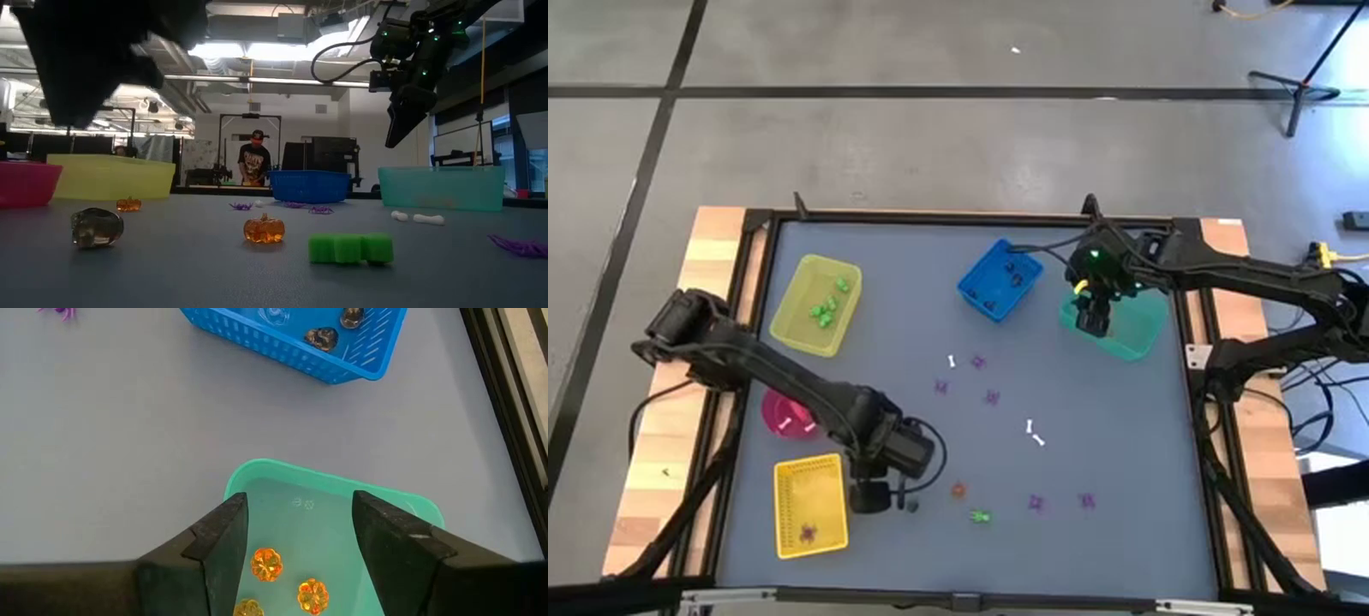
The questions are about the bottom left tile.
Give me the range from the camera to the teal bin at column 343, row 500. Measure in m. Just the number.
0.219
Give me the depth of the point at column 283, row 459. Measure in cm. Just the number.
21.6
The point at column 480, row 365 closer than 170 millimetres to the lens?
no
